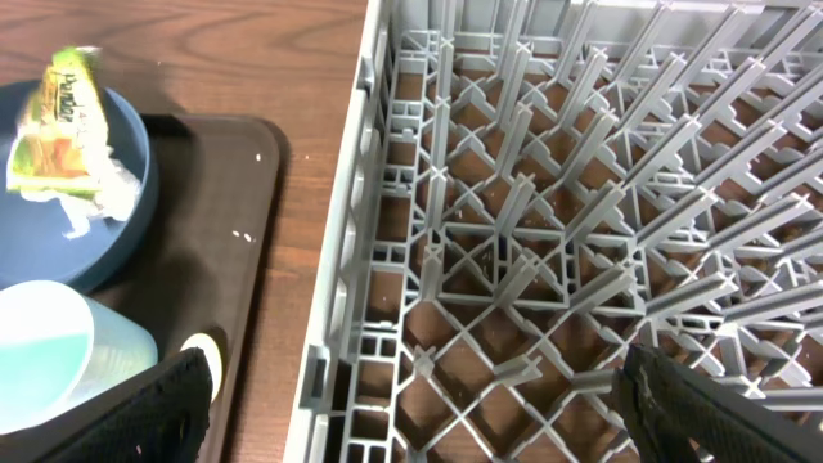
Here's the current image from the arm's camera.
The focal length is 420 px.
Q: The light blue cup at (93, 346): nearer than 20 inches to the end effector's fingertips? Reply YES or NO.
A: YES
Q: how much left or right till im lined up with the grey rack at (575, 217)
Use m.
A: 0.118 metres right
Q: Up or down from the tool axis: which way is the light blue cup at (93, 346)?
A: down
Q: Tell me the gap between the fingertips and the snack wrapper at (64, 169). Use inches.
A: 13.4 inches
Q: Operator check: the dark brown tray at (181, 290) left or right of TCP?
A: left
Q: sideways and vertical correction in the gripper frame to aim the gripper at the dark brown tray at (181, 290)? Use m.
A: 0.173 metres left; 0.102 metres down
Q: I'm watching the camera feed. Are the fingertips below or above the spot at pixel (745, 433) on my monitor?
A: above
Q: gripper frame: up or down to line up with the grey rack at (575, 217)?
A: down
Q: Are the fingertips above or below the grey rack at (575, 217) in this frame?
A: below
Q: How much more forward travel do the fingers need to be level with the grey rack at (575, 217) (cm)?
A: 20.3 centimetres
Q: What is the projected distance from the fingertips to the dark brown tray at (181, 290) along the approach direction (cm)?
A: 19.5 centimetres
